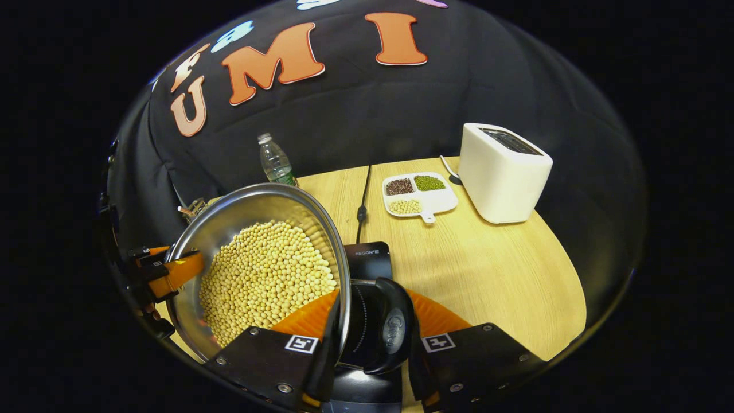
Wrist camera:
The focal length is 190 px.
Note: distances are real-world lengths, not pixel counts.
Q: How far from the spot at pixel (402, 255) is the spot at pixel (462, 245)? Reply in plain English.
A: Just about 4.1 inches.
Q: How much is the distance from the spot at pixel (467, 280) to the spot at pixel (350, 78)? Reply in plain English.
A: Roughly 24.3 inches in a straight line.
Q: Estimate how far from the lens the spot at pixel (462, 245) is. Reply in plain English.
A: Roughly 10.9 inches from the viewpoint.
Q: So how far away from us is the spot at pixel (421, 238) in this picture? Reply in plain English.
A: Estimated at 12.2 inches.
